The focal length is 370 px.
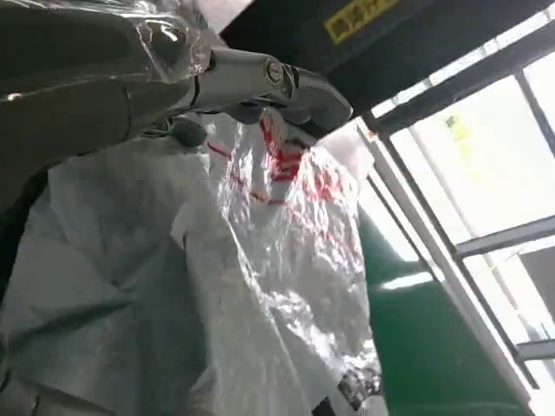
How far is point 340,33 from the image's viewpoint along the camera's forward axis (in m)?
0.30

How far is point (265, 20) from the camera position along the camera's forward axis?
310 millimetres

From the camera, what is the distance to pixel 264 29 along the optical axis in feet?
1.03

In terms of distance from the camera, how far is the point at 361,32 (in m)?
0.29

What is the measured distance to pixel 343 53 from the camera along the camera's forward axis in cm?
30.3
